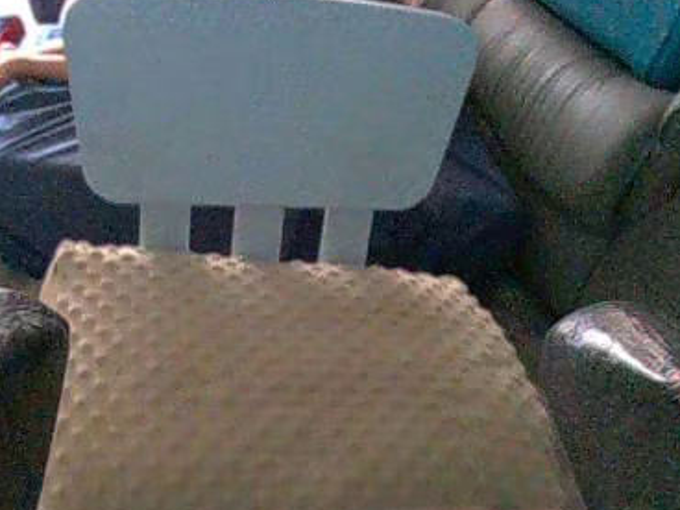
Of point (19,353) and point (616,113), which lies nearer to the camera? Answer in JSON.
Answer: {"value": "point (19,353)"}
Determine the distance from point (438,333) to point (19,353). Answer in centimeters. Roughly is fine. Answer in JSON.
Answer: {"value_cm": 62}
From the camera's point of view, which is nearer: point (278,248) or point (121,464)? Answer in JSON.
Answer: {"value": "point (121,464)"}
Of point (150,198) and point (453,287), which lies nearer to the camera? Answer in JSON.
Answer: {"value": "point (150,198)"}
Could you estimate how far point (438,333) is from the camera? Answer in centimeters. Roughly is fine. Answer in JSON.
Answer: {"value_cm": 68}
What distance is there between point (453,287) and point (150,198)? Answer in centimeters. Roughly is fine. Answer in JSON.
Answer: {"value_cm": 31}
